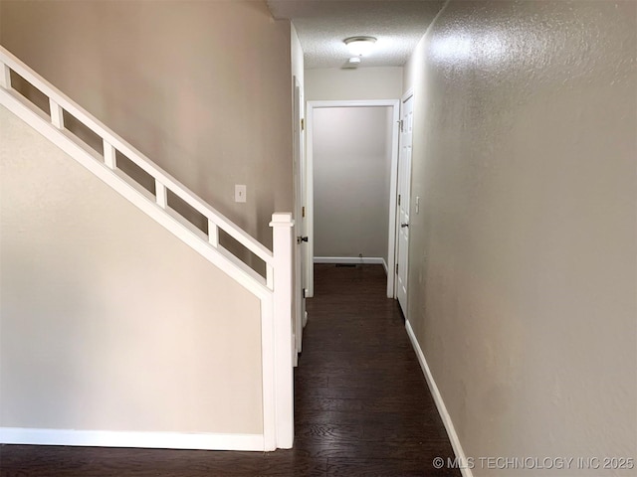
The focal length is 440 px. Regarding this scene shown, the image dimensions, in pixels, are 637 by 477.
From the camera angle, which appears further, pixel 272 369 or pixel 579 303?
pixel 272 369

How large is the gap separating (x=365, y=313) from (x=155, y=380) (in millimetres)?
2314

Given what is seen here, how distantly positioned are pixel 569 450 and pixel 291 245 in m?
1.33

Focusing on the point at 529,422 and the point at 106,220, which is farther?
the point at 106,220

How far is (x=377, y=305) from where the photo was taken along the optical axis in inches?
171

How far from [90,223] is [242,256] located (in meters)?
1.16

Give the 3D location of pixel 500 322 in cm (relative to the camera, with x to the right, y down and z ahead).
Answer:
(66, 30, 159)

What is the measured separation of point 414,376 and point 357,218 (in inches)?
127

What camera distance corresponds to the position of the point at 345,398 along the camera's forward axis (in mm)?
2672

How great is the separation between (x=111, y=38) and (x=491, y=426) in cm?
299

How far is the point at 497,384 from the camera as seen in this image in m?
1.62

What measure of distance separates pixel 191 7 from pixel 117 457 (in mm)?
2572

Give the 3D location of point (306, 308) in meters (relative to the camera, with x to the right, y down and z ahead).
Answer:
(-0.12, 0.68, 4.25)

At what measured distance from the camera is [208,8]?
2727mm

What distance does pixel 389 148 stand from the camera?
16.1 ft

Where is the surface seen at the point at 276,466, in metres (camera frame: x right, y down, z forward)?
(-0.20, 1.09, 2.10)

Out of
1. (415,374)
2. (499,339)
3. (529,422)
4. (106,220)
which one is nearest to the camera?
(529,422)

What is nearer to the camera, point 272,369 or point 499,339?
point 499,339

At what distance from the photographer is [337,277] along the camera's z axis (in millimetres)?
5336

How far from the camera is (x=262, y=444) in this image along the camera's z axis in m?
2.21

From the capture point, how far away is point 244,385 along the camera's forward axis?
2.17 metres

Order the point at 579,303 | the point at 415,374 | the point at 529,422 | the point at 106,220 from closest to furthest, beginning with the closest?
the point at 579,303
the point at 529,422
the point at 106,220
the point at 415,374

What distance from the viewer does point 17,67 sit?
6.43 feet
